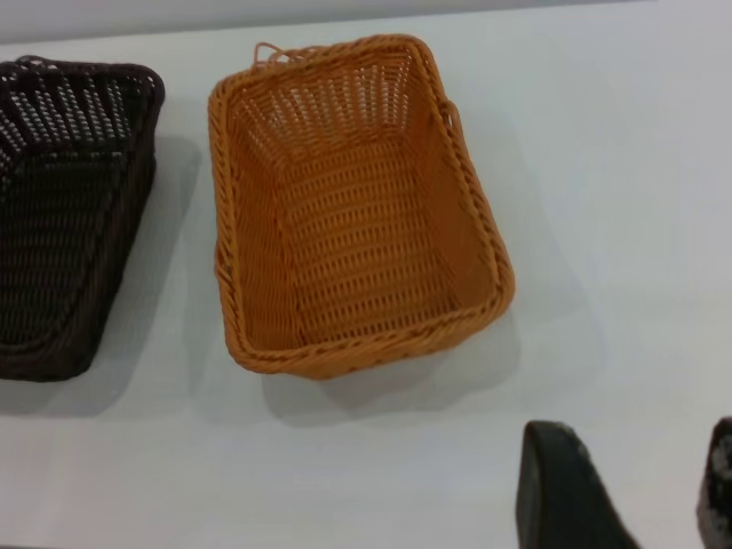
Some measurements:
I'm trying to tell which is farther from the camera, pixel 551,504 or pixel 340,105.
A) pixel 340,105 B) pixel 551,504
A) pixel 340,105

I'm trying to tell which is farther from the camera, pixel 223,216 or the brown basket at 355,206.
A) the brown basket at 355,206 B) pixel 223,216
A) the brown basket at 355,206

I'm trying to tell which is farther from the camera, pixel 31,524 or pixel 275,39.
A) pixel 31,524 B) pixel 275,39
B) pixel 275,39

